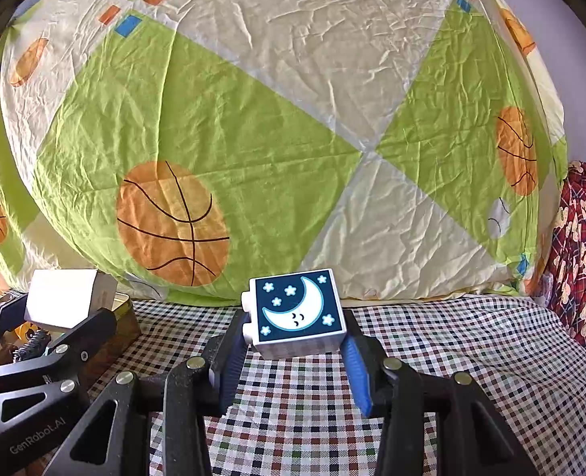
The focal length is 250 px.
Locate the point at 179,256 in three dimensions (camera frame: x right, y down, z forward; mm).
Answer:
(-136, 21, 275)

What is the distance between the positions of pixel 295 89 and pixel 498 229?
0.367 meters

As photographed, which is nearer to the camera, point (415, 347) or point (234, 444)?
point (234, 444)

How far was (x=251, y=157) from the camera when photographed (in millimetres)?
257

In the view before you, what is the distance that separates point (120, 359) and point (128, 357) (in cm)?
1.2

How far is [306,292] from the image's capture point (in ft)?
0.336

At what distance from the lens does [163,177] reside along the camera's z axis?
0.253 m

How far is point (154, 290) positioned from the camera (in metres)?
0.320

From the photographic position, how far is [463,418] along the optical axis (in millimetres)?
42

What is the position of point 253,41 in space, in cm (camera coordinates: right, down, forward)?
(-4.6, -23.5, 22.3)

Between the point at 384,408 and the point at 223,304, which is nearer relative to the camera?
the point at 384,408

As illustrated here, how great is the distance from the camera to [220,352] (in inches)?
3.17

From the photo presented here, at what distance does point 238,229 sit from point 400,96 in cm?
25.8

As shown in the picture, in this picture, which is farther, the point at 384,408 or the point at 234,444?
the point at 234,444

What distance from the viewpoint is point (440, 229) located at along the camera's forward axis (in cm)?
29.3

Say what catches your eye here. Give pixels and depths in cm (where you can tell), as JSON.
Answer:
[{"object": "red patterned cloth", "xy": [581, 256]}, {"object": "white box", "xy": [68, 296]}, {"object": "checked tablecloth", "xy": [450, 357], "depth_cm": 20.7}]

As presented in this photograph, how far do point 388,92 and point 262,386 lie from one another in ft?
1.153

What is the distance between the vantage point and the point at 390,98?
250mm
